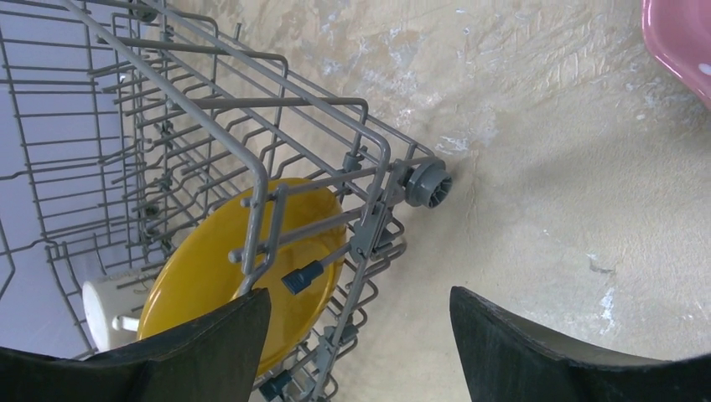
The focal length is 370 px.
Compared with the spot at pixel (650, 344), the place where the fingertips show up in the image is higher.
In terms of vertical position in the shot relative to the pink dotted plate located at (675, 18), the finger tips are further down.
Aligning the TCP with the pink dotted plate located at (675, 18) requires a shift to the right.
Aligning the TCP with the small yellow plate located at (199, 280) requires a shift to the left.
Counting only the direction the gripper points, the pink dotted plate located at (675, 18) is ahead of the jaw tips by 6.0 cm.
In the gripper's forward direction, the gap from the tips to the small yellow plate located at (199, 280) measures 1.4 cm.
